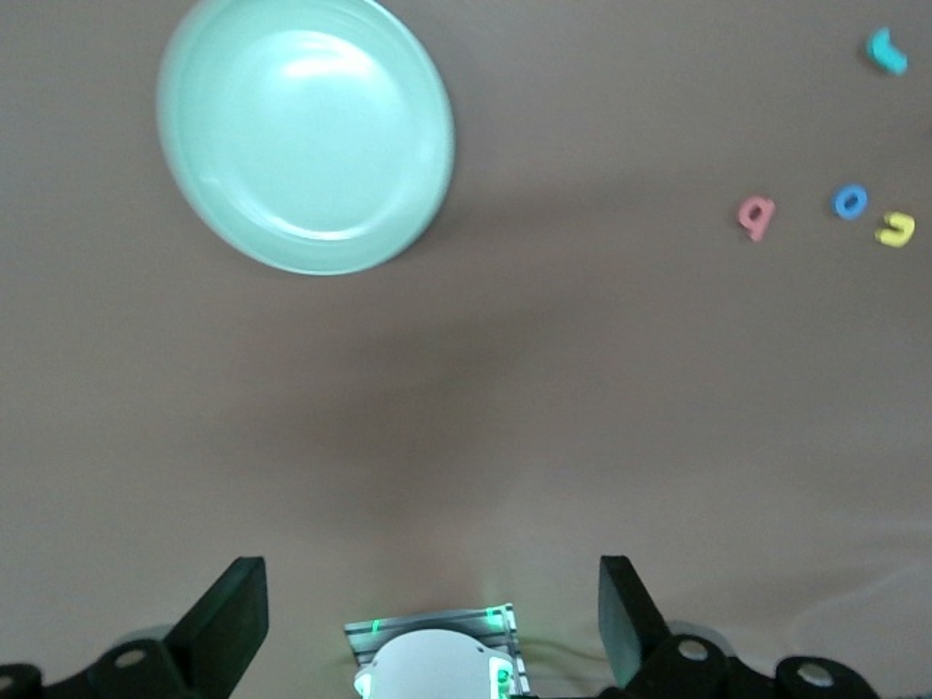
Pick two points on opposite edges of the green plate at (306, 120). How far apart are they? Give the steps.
Real size ≈ 20.4 cm
Edges: (160, 137), (453, 137)
Size in the image = 453 - 160 = 293 px
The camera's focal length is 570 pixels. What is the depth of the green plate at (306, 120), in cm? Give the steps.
Depth = focal length * real size / size in the image = 570 * 20.4 / 293 = 39.7 cm
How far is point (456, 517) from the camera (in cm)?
57.6
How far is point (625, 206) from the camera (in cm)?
44.8
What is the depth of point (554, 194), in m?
0.442
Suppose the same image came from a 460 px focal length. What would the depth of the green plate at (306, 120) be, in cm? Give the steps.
Depth = focal length * real size / size in the image = 460 * 20.4 / 293 = 32.0 cm
